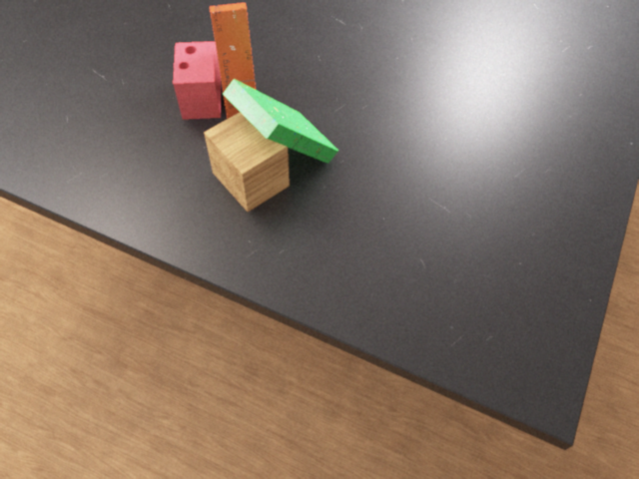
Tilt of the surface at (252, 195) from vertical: 0°
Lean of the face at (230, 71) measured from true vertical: 13°
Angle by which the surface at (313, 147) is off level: 90°
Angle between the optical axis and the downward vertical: 31°
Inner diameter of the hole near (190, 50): 1.8 cm
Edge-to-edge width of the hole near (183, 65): 1.6 cm
